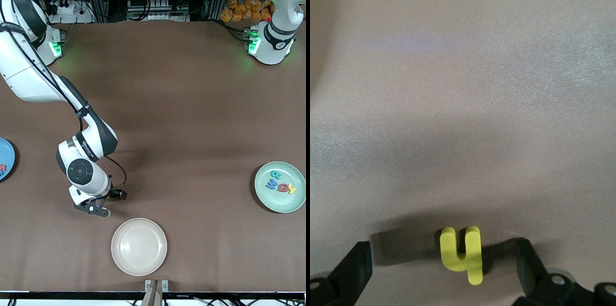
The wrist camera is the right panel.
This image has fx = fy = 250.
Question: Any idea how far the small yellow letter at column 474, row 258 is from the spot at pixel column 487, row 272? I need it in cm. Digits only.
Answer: 1.7

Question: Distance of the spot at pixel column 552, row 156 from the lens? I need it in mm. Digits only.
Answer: 136

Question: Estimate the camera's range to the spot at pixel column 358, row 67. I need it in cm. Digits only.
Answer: 13.2

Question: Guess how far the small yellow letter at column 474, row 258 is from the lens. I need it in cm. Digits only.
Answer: 13.9

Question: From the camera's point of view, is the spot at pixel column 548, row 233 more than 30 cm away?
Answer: No

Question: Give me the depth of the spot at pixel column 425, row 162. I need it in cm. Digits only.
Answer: 13.9

